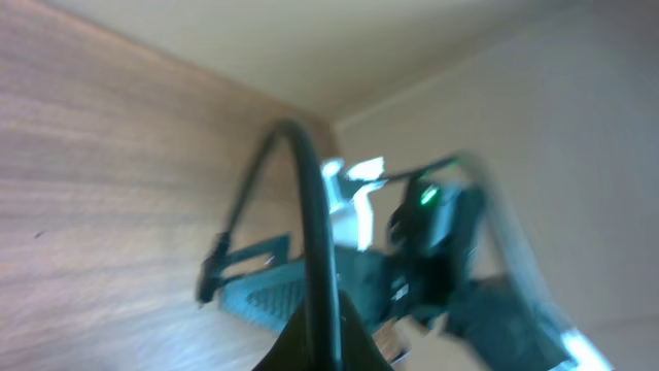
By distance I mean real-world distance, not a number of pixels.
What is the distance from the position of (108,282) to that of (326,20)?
505 millimetres

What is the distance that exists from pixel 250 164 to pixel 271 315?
45.6 cm

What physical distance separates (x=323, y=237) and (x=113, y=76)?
493 millimetres

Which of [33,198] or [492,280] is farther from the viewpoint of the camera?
[33,198]

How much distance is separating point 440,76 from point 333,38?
0.333m

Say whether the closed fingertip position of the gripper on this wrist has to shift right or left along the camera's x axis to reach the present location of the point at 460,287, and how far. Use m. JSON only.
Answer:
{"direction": "right", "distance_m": 0.101}

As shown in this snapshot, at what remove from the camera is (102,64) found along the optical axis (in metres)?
0.435

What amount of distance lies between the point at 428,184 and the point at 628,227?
61.3 cm

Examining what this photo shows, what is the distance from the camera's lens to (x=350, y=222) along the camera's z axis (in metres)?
0.245

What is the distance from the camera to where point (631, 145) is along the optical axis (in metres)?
0.639

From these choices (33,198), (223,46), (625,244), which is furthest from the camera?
(625,244)

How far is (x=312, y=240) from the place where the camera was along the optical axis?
0.075 metres

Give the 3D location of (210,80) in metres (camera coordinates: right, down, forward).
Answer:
(-0.216, -0.191, 0.602)

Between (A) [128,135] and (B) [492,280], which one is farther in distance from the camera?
(A) [128,135]

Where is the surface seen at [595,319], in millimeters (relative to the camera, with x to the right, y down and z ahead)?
(525, 264, 652)

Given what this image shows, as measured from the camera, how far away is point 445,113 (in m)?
0.815

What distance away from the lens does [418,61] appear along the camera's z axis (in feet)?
2.530

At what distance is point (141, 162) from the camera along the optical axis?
0.435 meters

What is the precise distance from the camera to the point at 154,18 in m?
0.476

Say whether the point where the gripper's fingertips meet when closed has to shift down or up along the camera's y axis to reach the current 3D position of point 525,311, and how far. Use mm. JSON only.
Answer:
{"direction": "down", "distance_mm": 54}

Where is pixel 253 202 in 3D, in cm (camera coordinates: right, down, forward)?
(-13.4, 2.8, 58.9)

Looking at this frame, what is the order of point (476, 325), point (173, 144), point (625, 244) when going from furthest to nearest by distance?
point (625, 244) > point (173, 144) > point (476, 325)

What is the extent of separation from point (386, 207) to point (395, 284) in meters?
0.631

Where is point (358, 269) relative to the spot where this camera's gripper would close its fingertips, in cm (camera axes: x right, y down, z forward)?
(2.0, 2.0, 12.1)

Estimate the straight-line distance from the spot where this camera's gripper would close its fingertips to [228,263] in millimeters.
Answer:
192

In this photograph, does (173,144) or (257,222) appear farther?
(257,222)

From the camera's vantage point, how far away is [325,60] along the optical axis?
679mm
